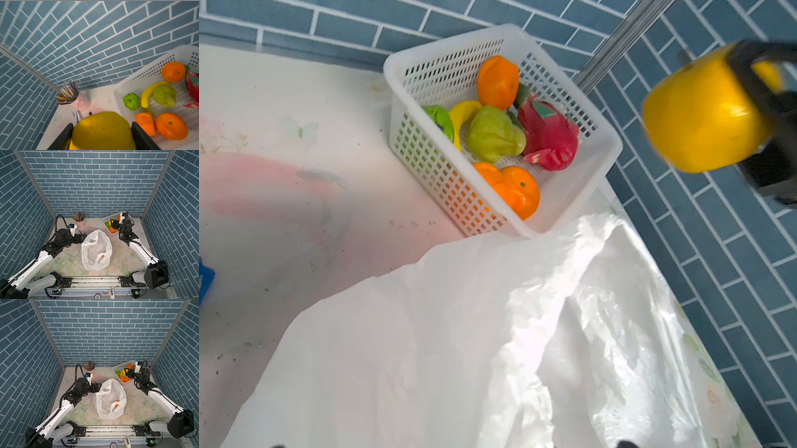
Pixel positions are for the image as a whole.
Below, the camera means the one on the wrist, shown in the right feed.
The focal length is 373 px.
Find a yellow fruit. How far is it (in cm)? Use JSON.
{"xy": [702, 112], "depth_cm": 23.2}
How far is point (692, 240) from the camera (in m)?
0.697
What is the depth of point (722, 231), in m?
0.657
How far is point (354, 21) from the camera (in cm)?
51.1
